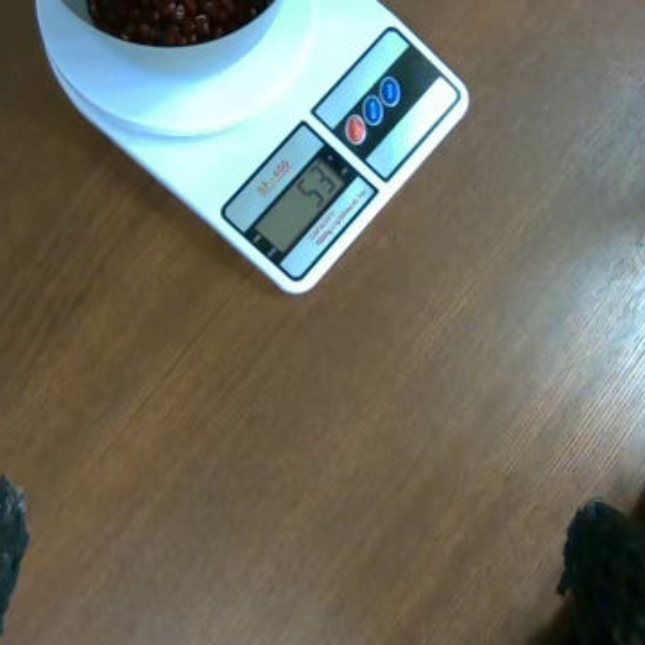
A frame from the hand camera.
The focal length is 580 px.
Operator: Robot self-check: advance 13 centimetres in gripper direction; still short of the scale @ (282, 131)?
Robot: Yes
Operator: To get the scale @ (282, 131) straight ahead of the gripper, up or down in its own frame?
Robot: Up
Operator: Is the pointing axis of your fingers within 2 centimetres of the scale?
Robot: No
